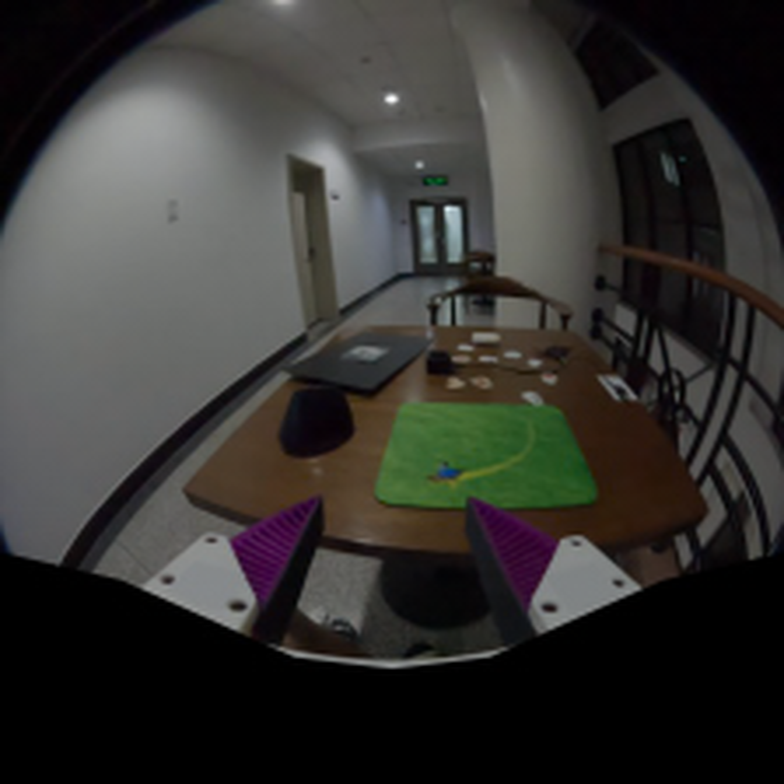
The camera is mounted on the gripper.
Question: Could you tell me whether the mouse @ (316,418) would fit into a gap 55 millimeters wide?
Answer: No

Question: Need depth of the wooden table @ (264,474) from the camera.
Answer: Roughly 360 millimeters

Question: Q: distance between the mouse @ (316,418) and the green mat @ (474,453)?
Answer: Roughly 209 millimeters

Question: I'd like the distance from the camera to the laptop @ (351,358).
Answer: Roughly 654 millimeters

